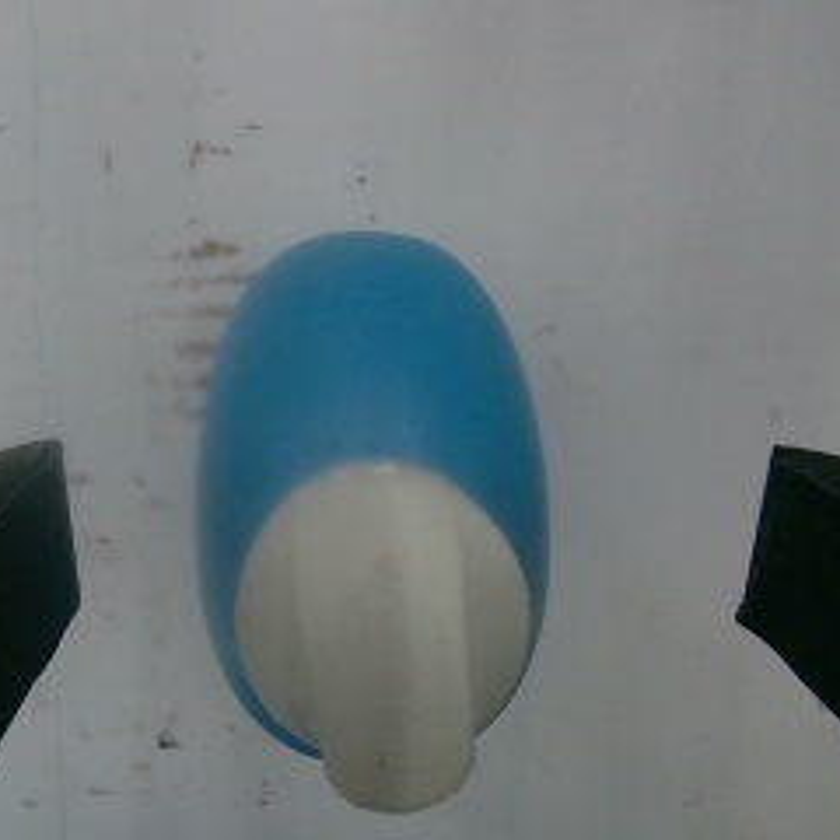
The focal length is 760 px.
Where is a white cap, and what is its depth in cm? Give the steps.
Location: (386, 652)
Edge pixels: (273, 515), (484, 725)
Apparent size = sqrt((484 - 273)^2 + (725 - 515)^2) = 298 px
True size: about 3.3 cm
Depth = focal length * true size / apparent size = 760 * 3.3 / 298 = 8.4 cm
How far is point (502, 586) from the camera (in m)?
0.085
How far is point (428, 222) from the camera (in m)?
0.263
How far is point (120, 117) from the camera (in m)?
0.261
